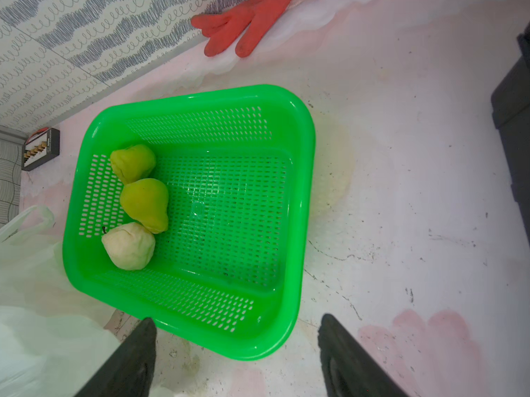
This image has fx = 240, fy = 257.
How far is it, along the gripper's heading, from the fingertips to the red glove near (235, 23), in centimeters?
The red glove near (235, 23): 40.1 centimeters.
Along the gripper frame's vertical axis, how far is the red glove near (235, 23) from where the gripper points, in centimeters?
It's 15.2 centimeters up in the gripper's frame.
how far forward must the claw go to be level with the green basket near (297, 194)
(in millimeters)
About 135 millimeters.
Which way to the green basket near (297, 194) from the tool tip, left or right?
The green basket near (297, 194)? right.
